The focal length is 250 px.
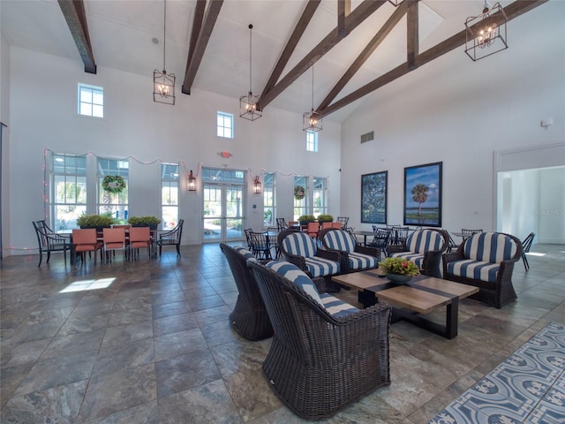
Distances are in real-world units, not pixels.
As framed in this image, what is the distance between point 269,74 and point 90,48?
16.0 feet

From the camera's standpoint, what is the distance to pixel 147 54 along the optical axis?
22.5 feet

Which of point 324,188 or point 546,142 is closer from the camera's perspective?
point 546,142

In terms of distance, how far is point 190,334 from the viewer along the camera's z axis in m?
2.48

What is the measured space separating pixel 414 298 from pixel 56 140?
8868 millimetres

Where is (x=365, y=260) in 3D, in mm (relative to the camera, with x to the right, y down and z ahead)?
(1333, 769, 3943)

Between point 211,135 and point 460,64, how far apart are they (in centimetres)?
804

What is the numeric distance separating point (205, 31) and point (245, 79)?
298cm

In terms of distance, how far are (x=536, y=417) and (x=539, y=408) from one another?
11 centimetres

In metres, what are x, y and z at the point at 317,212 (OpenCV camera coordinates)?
(1.56, 0.02, 11.04)

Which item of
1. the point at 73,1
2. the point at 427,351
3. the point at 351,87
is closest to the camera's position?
the point at 427,351

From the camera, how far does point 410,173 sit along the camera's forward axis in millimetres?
8602

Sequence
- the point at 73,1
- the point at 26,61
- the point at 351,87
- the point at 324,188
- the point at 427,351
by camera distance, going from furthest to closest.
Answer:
the point at 324,188
the point at 351,87
the point at 26,61
the point at 73,1
the point at 427,351

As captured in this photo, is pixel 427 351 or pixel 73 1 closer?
pixel 427 351

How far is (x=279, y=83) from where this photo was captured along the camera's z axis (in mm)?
7617

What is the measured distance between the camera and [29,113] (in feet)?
20.8

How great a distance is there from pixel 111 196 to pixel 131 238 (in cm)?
242

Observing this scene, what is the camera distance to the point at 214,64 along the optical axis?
24.7ft

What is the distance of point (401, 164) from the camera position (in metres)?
8.91

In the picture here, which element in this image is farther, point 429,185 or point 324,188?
point 324,188

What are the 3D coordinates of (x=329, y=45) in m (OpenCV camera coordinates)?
(1.12, -3.95, 5.86)

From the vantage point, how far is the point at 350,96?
28.5ft

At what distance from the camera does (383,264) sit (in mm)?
2865
